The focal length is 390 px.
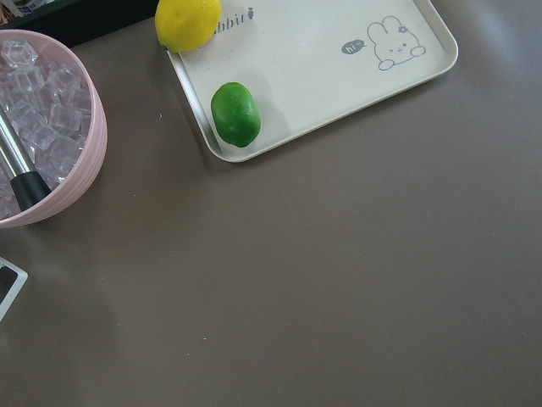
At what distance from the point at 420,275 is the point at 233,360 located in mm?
207

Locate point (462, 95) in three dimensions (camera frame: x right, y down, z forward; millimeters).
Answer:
(217, -125, 445)

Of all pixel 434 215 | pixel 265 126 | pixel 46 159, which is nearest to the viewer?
pixel 46 159

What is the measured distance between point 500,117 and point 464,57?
83 mm

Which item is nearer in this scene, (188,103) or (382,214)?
(382,214)

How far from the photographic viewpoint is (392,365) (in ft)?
1.260

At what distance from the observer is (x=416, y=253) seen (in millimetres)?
408

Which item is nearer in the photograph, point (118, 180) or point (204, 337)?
point (204, 337)

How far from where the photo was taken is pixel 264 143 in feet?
1.443

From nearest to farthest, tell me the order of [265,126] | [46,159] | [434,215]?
1. [46,159]
2. [434,215]
3. [265,126]

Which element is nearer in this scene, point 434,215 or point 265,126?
point 434,215

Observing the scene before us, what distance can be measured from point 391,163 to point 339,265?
12.7cm

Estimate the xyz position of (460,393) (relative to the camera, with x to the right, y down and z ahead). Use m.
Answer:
(0.181, 0.180, 0.375)

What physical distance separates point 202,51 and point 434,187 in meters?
0.309

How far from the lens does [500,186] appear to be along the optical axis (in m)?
0.419

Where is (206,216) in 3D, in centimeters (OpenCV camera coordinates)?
(-7.1, 1.2, 42.7)

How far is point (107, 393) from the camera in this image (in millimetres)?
391

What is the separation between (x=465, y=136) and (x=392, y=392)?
11.00 inches

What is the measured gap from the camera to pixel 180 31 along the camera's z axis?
16.87 inches

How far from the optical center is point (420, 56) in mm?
458

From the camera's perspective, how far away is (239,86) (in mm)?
416

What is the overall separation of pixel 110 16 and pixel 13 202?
243 millimetres

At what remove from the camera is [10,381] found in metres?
0.398
